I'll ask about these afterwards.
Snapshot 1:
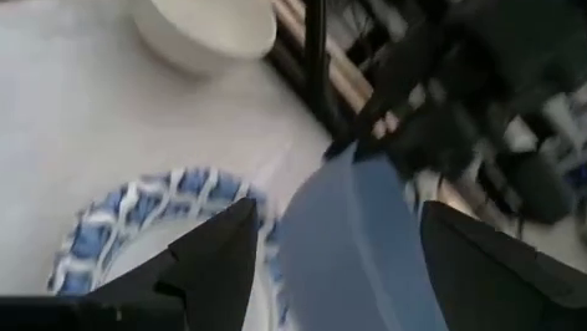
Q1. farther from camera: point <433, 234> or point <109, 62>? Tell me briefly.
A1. Point <109, 62> is more distant.

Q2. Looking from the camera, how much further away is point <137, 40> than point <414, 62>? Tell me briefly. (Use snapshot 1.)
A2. Around 6.2 inches deeper.

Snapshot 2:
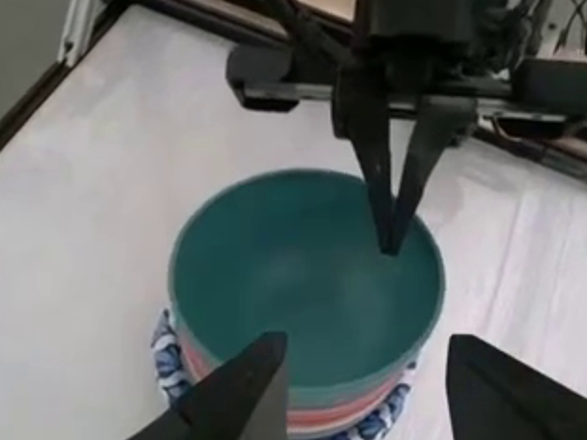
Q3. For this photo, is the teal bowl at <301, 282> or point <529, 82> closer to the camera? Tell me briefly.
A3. The nearer one is point <529, 82>.

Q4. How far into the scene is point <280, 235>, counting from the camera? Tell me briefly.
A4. 15.8 inches.

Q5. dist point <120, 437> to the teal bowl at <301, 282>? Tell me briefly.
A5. 8.1 inches or so.

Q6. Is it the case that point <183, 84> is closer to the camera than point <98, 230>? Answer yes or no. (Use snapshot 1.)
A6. No.

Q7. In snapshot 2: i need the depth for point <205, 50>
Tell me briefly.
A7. 29.6 inches, roughly.

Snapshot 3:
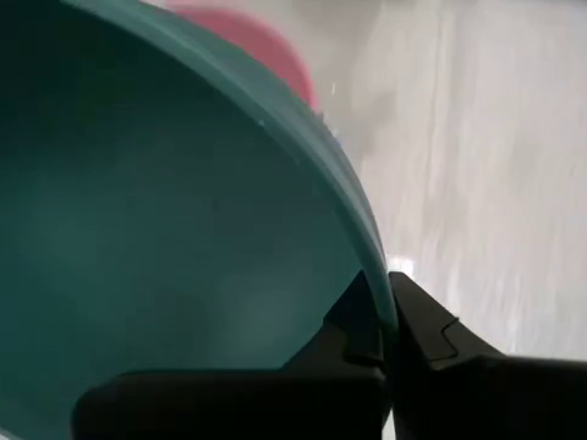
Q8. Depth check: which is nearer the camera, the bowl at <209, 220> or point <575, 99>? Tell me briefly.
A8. Closer: the bowl at <209, 220>

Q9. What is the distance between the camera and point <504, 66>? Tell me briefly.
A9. 16.9 inches, roughly.

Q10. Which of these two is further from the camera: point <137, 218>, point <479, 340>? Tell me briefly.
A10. It would be point <137, 218>.

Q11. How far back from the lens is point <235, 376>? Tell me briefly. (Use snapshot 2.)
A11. Depth: 3.2 inches.

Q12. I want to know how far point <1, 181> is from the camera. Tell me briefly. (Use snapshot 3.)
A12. It's about 5.3 inches away.

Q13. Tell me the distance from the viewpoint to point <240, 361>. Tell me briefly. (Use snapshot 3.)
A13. About 5.7 inches.

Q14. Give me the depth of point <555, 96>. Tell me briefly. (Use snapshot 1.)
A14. Somewhere near 9.3 inches.

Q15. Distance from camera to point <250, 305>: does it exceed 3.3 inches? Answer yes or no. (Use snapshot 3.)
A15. Yes.

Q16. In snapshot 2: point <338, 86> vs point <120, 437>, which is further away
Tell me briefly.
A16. Point <120, 437>.

